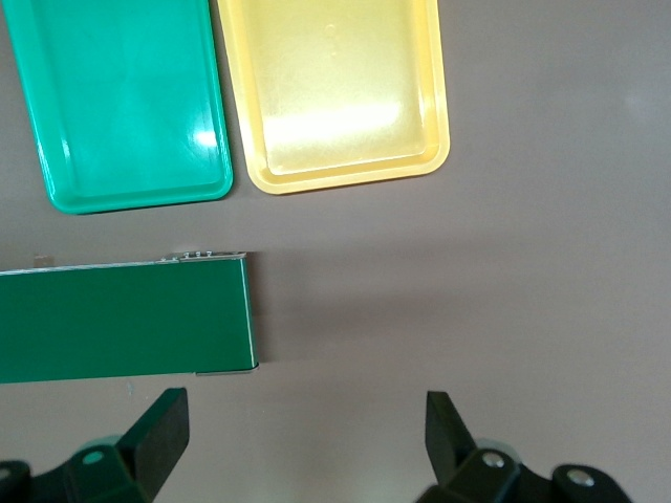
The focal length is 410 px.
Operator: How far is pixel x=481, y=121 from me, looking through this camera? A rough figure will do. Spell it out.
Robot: Fifty-four centimetres.
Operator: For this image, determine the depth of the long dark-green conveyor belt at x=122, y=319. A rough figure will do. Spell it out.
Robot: Fifty-two centimetres.
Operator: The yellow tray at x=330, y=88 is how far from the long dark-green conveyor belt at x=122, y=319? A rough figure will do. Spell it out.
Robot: Forty-one centimetres.
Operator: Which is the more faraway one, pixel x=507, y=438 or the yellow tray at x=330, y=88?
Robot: Pixel x=507, y=438.
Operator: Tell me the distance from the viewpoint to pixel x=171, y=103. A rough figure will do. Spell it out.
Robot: Fifty-four centimetres.
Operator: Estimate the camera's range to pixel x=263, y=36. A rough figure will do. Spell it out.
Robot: Fifty-two centimetres.
